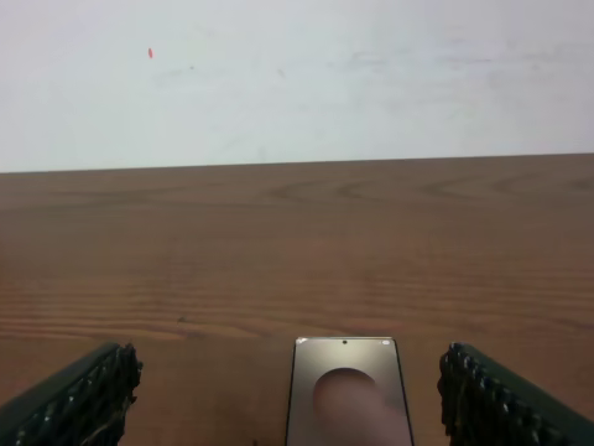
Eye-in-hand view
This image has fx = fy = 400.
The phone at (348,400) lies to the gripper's right.
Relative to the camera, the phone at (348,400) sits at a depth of 0.260 meters.
